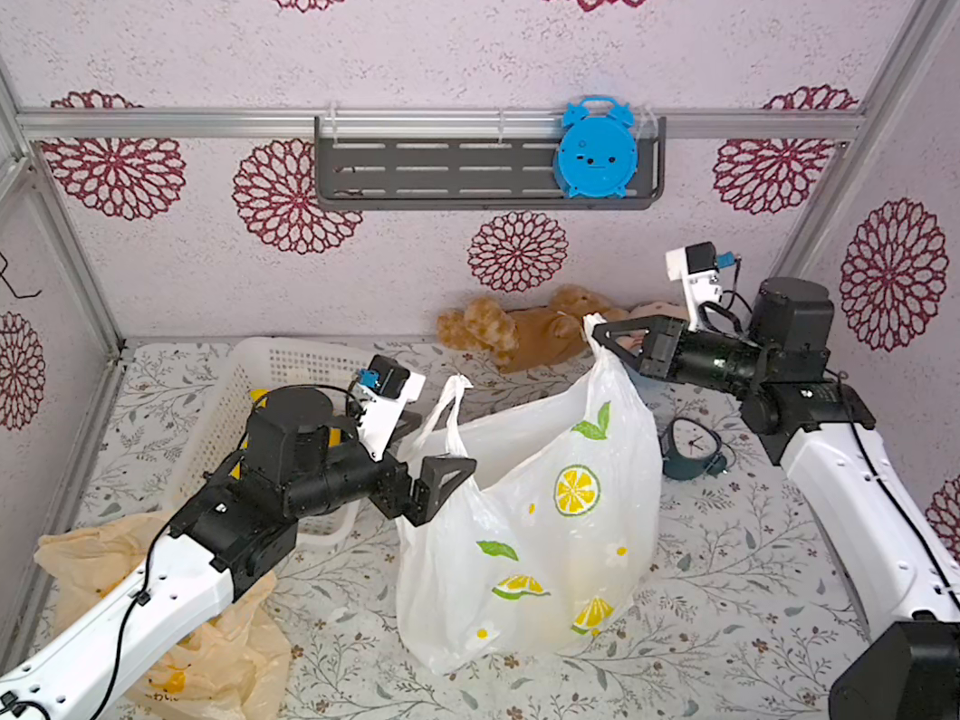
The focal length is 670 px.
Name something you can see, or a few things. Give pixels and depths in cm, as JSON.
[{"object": "dark green alarm clock", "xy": [697, 450], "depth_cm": 103.8}]
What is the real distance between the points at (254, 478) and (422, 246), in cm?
68.2
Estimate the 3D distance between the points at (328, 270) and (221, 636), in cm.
64.2
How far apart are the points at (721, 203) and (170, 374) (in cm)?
96.6
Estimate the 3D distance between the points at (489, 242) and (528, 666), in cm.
66.6
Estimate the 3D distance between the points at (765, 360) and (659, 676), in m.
0.46
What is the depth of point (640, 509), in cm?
81.5
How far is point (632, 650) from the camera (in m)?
0.88
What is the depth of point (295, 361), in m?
1.11
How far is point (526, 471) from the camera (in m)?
0.74
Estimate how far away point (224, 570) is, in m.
0.51
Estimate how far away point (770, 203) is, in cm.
107.8
